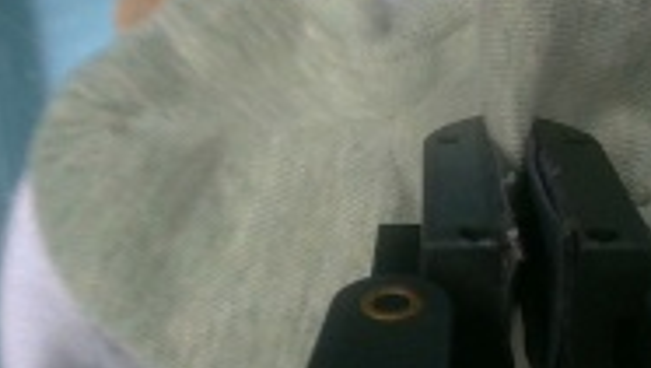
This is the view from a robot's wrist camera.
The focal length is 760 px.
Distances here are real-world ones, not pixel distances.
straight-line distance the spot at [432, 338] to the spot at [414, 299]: 0.6 cm
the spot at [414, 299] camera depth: 7.1 cm
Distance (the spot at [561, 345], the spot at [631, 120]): 4.0 cm
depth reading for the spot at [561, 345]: 7.5 cm
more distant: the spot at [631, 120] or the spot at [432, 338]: the spot at [631, 120]
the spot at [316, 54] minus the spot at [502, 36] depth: 2.9 cm
